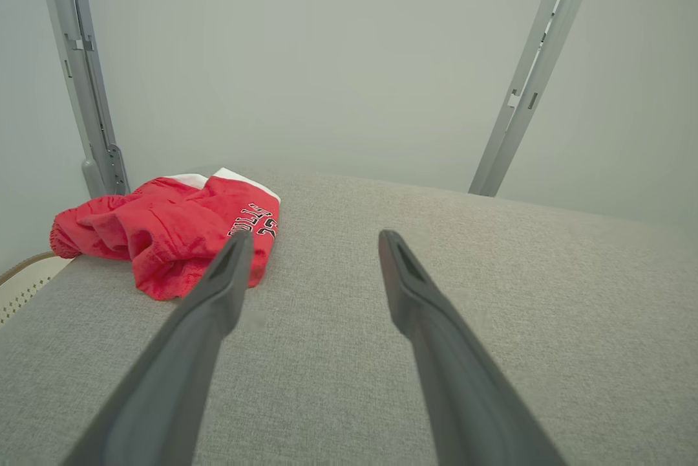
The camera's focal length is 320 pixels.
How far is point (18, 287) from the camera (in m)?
0.558
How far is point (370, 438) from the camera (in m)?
0.198
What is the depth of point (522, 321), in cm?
27.6
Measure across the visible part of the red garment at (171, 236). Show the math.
Real span ≈ 24.0 cm
Edge pixels: (55, 253), (277, 222)
Span in the image = √((277 − 55)² + (253 − 222)²) = 224 px
